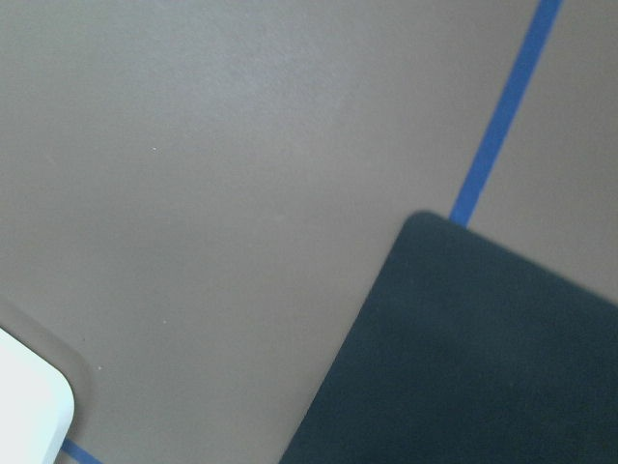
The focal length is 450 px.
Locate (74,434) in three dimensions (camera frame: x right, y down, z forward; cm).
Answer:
(-15.7, 13.7, 29.7)

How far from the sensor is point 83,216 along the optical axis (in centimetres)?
29.0

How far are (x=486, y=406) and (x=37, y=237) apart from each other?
296mm

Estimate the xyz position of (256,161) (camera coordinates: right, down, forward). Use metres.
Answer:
(-0.030, -0.039, 0.255)

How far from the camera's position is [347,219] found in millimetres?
241

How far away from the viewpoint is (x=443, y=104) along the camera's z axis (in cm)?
22.5

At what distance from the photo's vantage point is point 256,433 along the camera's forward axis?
0.859 ft

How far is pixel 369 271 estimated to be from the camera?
23.9 centimetres

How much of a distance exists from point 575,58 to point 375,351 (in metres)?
0.17

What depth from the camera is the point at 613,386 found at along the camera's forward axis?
0.673 ft

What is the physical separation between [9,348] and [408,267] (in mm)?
275

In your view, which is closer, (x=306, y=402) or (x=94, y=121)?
(x=306, y=402)

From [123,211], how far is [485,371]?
229 millimetres

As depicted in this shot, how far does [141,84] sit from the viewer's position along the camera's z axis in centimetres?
27.5

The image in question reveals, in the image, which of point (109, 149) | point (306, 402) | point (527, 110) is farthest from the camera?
point (109, 149)

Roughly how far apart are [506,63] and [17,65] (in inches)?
12.11

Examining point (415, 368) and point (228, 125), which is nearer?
point (415, 368)

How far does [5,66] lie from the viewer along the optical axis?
0.30 meters

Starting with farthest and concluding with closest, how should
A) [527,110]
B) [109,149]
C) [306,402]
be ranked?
[109,149] > [306,402] > [527,110]

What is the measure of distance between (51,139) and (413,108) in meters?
0.23

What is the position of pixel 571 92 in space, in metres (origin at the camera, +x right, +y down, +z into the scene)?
(0.123, -0.065, 0.209)

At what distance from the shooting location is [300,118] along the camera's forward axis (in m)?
0.25

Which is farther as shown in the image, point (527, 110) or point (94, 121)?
point (94, 121)
